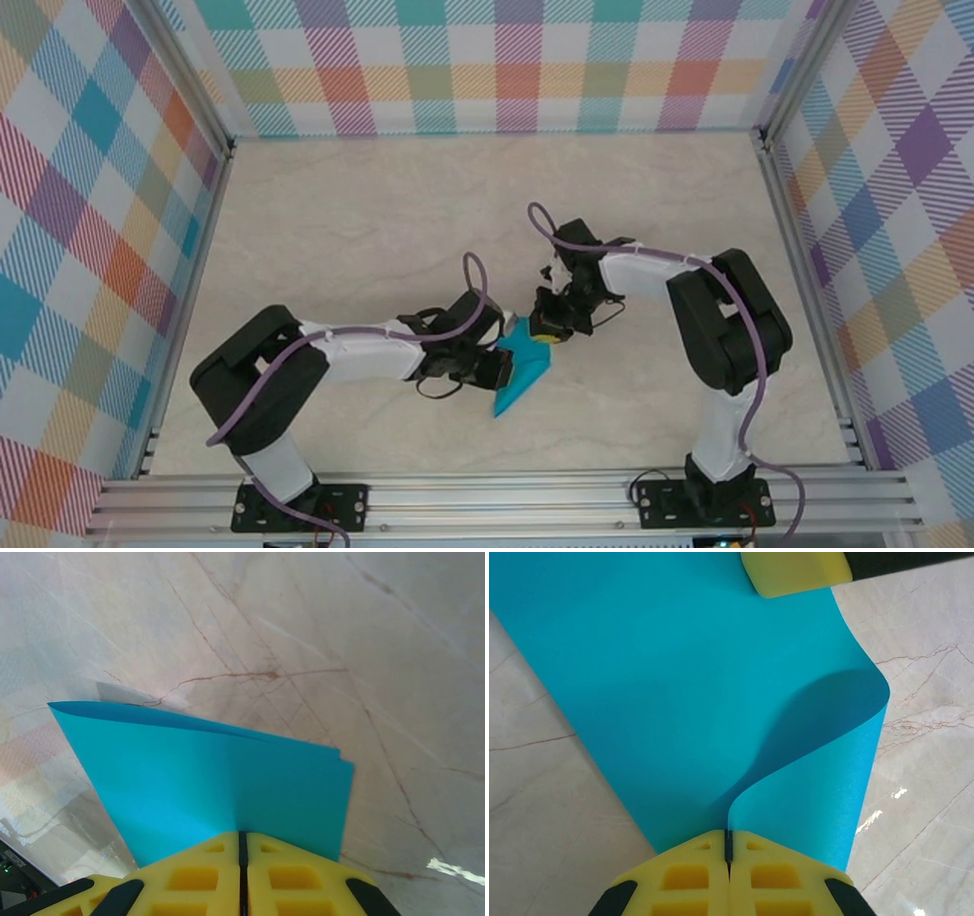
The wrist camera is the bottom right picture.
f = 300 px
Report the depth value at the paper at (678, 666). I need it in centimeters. I'd estimate 8.3 centimeters.
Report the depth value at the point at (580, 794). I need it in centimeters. I'd estimate 7.7 centimeters.
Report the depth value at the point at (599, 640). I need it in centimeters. I'd estimate 7.4 centimeters.
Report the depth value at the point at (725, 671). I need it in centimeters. I'd estimate 8.9 centimeters.
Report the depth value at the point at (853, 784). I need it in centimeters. I'd estimate 10.6 centimeters.
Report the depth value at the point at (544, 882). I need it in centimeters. I'd estimate 7.5 centimeters.
